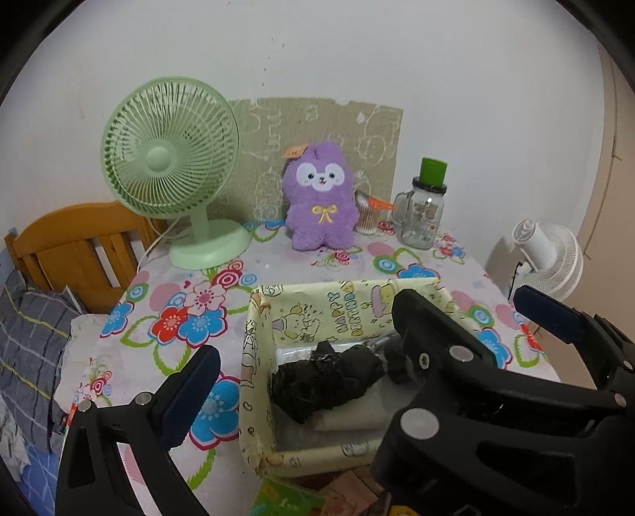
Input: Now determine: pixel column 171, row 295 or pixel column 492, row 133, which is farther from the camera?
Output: pixel column 492, row 133
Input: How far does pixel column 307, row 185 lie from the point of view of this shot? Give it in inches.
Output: 16.6 in
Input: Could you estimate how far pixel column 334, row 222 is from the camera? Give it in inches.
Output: 17.0 in
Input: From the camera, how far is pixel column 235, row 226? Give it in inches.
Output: 18.9 in
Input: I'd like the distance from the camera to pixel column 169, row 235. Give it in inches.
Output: 19.1 in
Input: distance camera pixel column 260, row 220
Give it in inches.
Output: 21.9 in
